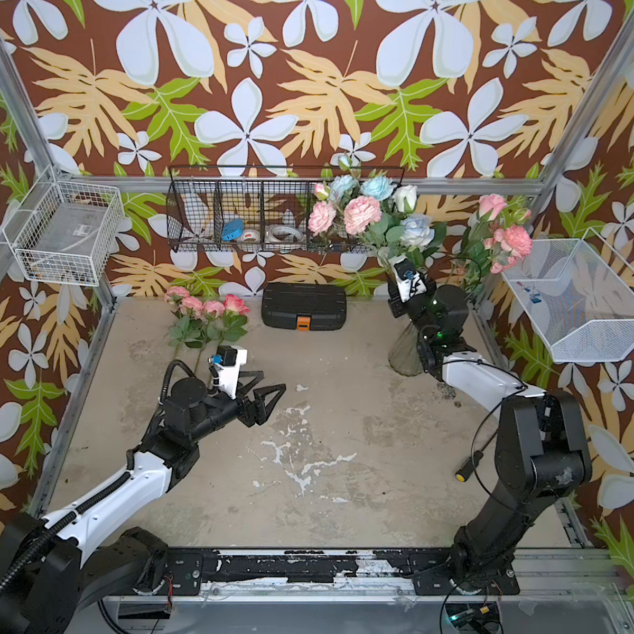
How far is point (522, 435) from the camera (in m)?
1.018
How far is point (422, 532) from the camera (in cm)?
81.3
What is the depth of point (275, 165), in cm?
93.2
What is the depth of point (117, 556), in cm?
58.3
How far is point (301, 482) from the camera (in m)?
0.873
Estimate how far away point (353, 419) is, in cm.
96.9
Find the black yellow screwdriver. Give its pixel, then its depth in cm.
(462, 474), 85.9 cm
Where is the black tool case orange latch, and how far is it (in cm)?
(303, 307), 115.0 cm
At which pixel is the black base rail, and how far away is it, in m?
(180, 572), 0.754 m
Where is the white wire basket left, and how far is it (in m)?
(65, 233), 0.865 m
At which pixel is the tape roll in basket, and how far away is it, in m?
(282, 232), 1.001 m
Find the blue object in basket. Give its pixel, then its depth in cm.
(233, 229), 97.7 cm
